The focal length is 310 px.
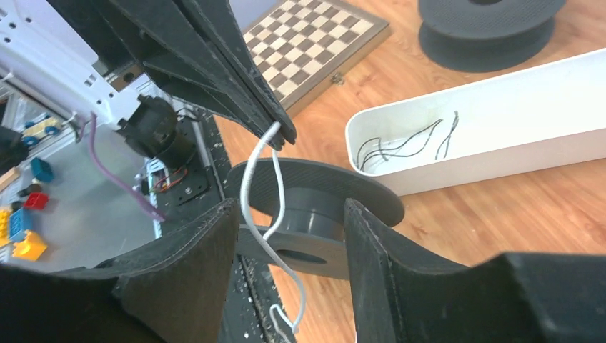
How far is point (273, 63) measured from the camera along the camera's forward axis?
1.999 ft

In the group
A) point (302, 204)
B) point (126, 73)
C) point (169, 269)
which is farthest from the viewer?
point (302, 204)

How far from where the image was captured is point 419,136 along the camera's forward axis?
452 mm

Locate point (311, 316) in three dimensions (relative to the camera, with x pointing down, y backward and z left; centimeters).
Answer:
(18.5, -38.5, -1.4)

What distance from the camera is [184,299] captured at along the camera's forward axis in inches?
3.31

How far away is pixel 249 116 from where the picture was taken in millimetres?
141

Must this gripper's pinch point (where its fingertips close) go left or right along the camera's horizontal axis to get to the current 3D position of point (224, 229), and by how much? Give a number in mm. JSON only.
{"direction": "left", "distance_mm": 25}

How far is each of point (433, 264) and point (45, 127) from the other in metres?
1.006

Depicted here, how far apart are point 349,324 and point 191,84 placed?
0.330 meters

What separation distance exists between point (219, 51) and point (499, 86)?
38.5 cm

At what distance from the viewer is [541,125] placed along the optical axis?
0.404m

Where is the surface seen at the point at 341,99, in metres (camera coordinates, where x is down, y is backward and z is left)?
(-0.124, -0.541, -0.073)

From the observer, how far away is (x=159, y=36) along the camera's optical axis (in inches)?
4.57

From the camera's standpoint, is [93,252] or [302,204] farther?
[93,252]

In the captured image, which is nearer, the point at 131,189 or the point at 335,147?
the point at 335,147

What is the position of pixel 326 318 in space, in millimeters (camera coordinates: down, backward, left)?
(184, -379, -33)

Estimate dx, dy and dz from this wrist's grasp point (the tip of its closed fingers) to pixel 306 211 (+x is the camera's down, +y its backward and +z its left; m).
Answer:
(0.023, -0.151, -0.012)

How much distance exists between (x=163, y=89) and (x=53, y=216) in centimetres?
65.6

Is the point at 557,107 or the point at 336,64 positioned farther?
the point at 336,64

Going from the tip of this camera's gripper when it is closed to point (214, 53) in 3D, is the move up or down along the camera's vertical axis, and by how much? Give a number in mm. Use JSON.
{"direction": "up", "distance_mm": 66}

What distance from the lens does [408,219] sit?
40.4 cm

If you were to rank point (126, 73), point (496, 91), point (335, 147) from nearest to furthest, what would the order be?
point (126, 73) → point (496, 91) → point (335, 147)

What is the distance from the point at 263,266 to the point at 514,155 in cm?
35.0

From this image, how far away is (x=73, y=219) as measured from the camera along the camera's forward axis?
24.03 inches

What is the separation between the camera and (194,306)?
0.091 metres

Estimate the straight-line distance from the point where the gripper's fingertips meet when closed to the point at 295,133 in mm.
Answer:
36

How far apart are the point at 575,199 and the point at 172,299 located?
0.448m
